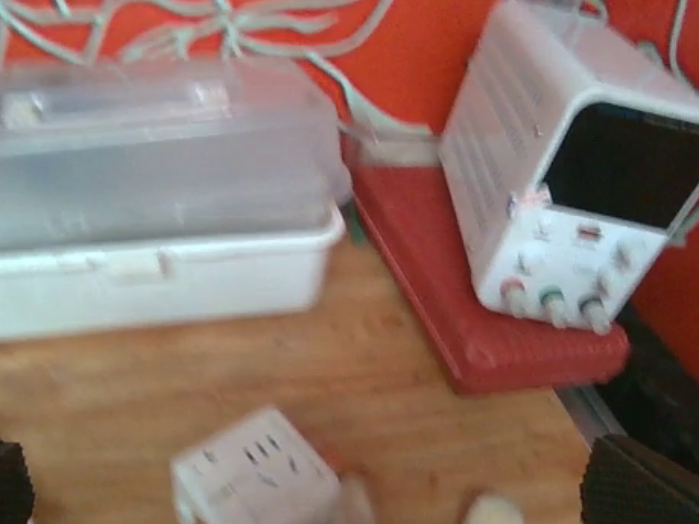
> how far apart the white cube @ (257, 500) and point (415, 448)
A string stretched from the white cube @ (257, 500) to point (415, 448) would measure 12.5cm.
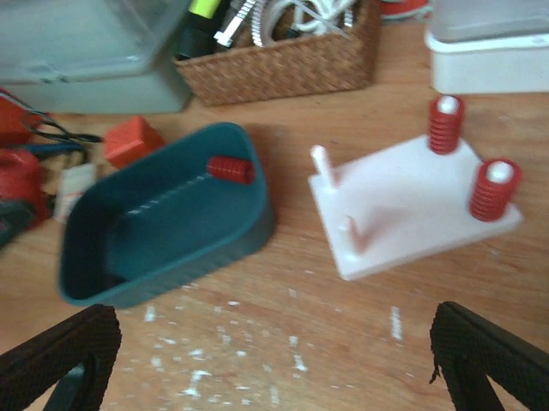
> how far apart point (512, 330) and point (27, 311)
A string stretched from point (512, 330) to point (27, 311) would measure 53.2cm.
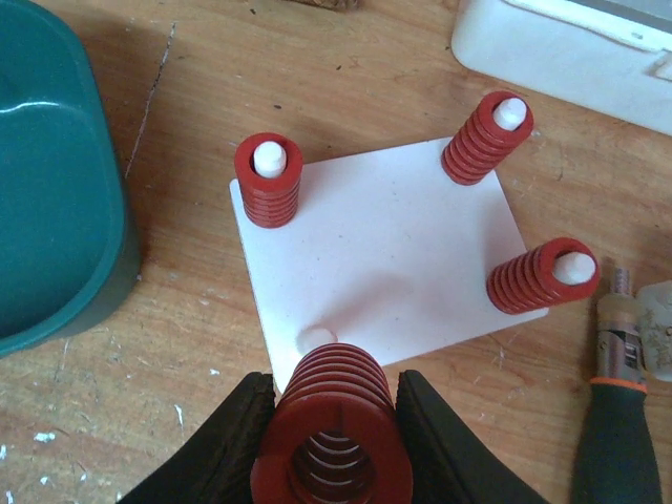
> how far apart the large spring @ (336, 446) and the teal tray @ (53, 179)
A string stretched from the large spring @ (336, 446) to the teal tray @ (53, 179) would measure 22.0cm.
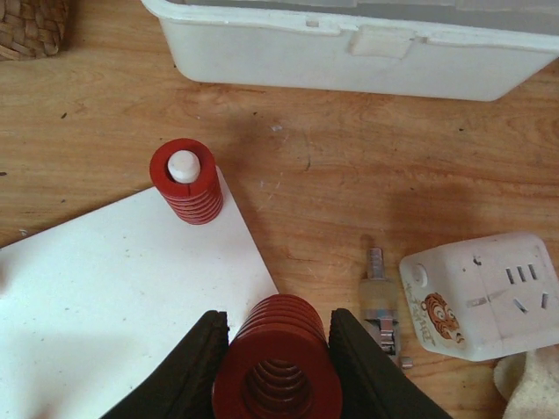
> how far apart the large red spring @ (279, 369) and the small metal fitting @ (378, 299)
A string stretched from the large red spring @ (279, 369) to the small metal fitting @ (378, 299) would measure 11.3cm.
